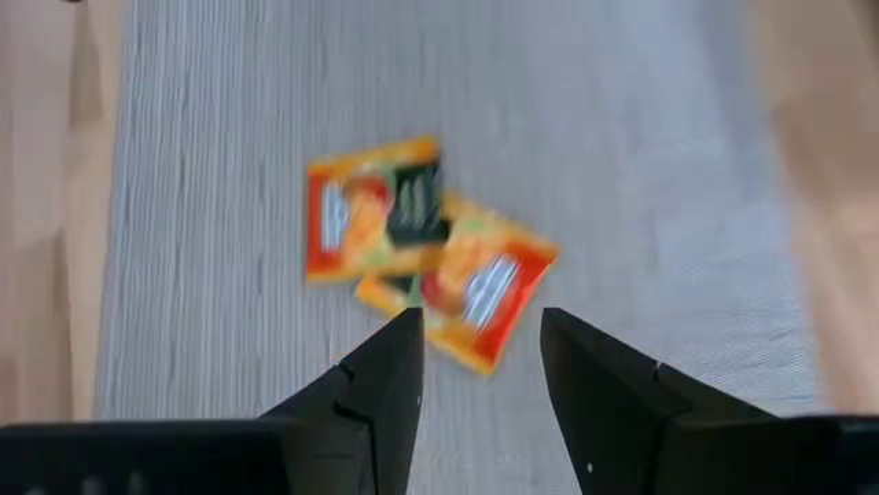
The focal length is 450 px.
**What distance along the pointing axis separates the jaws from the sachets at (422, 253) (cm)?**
10.3 centimetres

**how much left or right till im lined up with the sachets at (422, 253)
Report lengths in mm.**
23 millimetres to the left

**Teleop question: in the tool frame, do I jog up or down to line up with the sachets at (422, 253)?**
down

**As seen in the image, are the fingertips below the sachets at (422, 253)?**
yes

